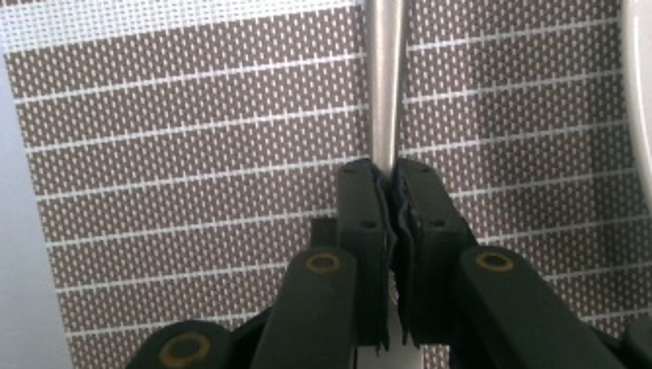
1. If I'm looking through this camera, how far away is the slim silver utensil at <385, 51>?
around 8.9 centimeters
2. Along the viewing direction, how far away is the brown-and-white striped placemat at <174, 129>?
around 10.9 centimeters
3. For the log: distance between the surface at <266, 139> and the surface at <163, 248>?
around 4.0 centimeters
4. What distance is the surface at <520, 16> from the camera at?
around 10.0 centimeters
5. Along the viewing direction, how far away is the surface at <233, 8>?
around 10.3 centimeters
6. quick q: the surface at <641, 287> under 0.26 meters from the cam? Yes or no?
yes
